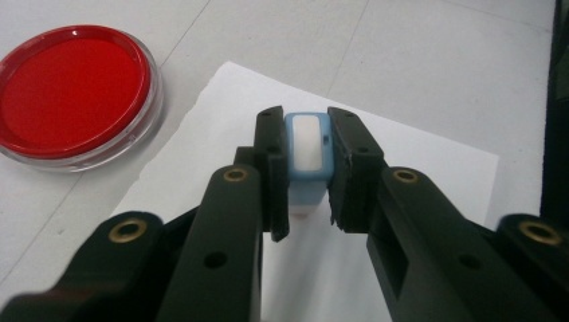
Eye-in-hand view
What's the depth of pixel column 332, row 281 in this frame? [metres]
0.12
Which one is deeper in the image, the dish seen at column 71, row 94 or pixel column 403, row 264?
dish seen at column 71, row 94
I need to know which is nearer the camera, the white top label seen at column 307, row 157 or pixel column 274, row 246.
white top label seen at column 307, row 157
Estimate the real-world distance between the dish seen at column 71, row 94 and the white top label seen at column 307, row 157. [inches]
5
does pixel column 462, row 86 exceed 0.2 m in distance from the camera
Nope
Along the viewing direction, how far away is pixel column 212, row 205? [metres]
0.07
